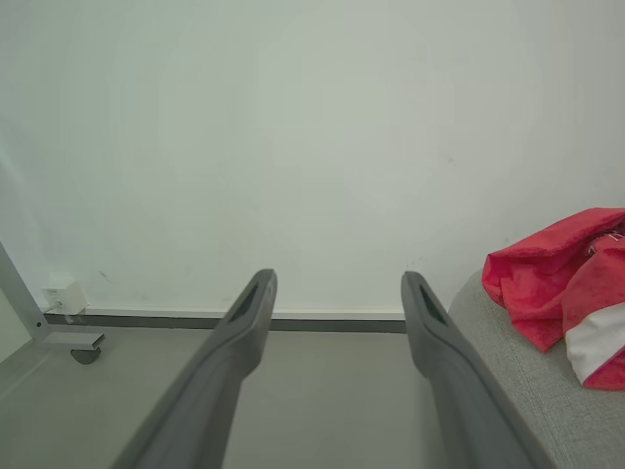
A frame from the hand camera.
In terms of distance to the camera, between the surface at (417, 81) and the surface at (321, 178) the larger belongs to the surface at (321, 178).
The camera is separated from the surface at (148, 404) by 67.2 centimeters.
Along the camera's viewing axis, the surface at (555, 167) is 56.5 centimeters out.
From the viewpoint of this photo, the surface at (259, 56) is 61.3 centimeters away.
